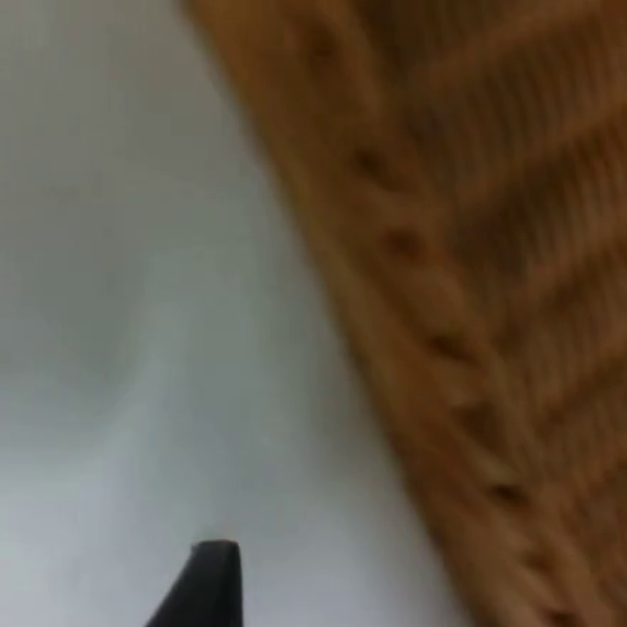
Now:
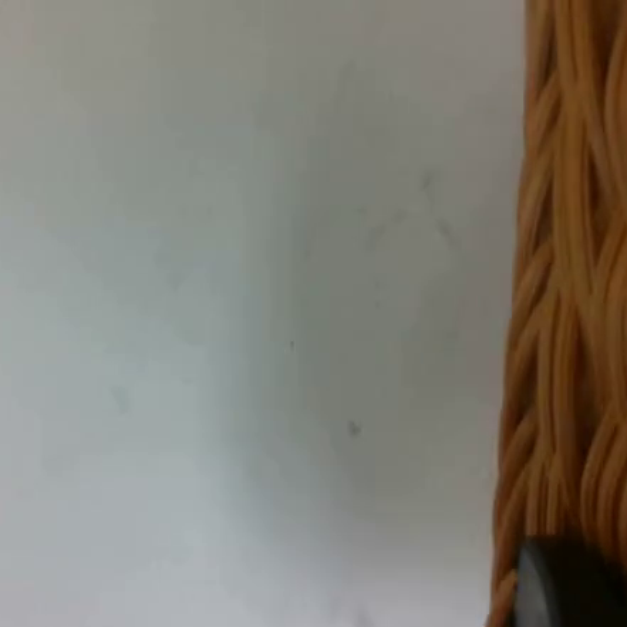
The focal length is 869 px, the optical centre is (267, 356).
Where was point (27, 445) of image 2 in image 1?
out of view
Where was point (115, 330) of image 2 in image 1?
out of view
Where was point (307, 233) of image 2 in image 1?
[200, 254]
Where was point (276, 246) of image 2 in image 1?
[155, 262]
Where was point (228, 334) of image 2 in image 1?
[59, 377]
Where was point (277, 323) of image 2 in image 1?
[133, 372]
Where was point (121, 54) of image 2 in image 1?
out of view
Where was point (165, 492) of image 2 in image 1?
out of view
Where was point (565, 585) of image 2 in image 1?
on the gripper
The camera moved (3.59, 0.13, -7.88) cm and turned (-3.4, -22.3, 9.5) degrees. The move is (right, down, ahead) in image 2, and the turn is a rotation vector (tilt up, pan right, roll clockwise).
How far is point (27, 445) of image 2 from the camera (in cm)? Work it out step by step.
In image 1: out of view, so can't triangulate
Estimated depth ≈ 23.6 cm
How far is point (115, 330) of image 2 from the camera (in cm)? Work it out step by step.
In image 1: out of view, so can't triangulate
Estimated depth ≈ 23.4 cm
